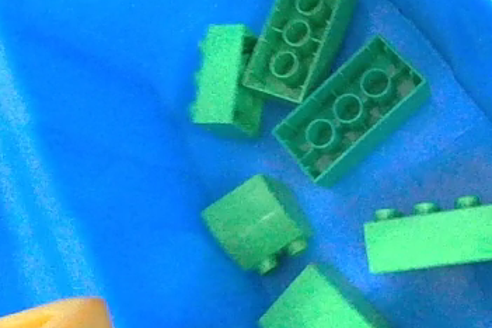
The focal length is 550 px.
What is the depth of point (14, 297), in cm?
28.9
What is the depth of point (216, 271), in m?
0.222
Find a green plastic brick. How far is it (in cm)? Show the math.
Location: (376, 90)
Edges: (299, 161), (406, 63)
Apparent span = √((406 − 299)² + (161 − 63)²) = 145 px
Actual span ≈ 6.3 cm
Distance from the camera = focal length × actual span / apparent span = 550 × 6.3 / 145 = 23.9 cm
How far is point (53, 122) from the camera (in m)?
0.195
